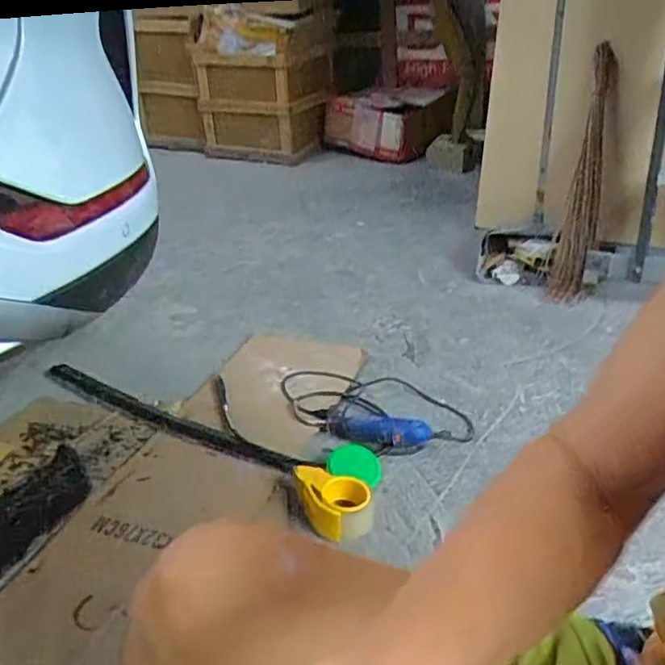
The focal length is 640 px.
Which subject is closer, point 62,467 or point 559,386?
point 62,467

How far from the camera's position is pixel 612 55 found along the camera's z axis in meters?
1.671

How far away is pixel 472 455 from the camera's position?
1170 millimetres

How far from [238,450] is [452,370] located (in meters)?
0.524

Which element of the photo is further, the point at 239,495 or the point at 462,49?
the point at 462,49

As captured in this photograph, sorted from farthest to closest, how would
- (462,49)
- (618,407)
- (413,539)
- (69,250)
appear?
(462,49)
(413,539)
(69,250)
(618,407)

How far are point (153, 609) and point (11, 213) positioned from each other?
57.2 centimetres

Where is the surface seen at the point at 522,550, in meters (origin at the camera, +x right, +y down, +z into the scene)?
(0.091, 0.104, 0.305)

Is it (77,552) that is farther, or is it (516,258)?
(516,258)

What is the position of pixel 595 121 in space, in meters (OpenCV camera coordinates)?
(0.697, -0.558, 1.687)

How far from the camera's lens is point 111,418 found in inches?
52.38

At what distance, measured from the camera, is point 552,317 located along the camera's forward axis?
162.1 cm

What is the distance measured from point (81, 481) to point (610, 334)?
1184 mm

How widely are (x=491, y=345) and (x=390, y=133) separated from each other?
1.447 meters

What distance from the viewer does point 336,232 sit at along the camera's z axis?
2.191 meters

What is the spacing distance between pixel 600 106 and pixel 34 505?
1628 mm

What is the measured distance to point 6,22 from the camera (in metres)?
0.732

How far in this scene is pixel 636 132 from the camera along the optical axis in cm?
170.4

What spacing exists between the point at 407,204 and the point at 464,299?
0.925 meters

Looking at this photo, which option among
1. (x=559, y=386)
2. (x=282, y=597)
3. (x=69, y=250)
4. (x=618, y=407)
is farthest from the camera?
(x=559, y=386)

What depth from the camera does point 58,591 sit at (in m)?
0.958

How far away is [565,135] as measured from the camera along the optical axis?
65.92 inches

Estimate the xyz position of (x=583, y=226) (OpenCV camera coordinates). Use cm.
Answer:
(67.9, -28.7, 172.8)
